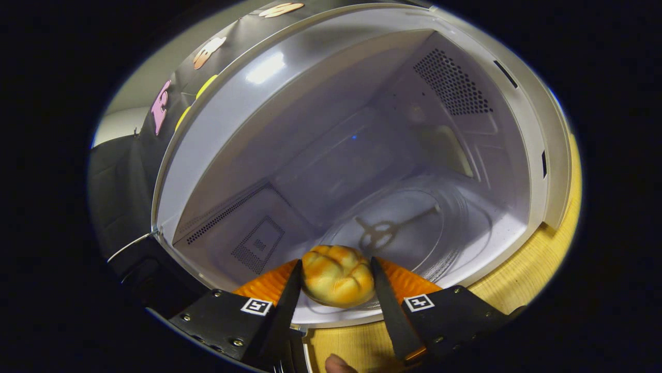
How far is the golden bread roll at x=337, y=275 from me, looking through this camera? 0.114 m
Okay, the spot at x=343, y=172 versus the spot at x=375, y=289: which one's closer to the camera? the spot at x=375, y=289
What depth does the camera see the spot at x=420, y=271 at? 0.131 m
